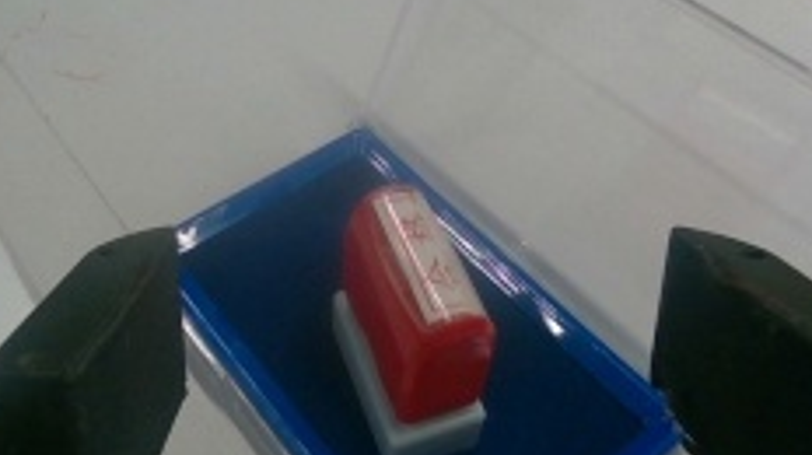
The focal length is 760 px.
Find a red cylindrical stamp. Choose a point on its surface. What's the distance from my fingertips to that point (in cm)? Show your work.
Where the fingertips would meet: pixel (411, 295), depth ≈ 11.2 cm
Red cylindrical stamp: pixel (411, 295), depth ≈ 16.1 cm
Forward = object depth − fingertip depth = 16.1 − 11.2 = 4.9 cm
Right of the fingertips ≈ 0.4 cm
Down from the fingertips ≈ 0.4 cm
Straight-line distance = √(forward² + right² + down²) = √(4.9² + 0.4² + 0.4²) = 4.9 cm
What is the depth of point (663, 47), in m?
0.213
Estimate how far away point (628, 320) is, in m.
0.223
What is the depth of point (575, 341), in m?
0.198
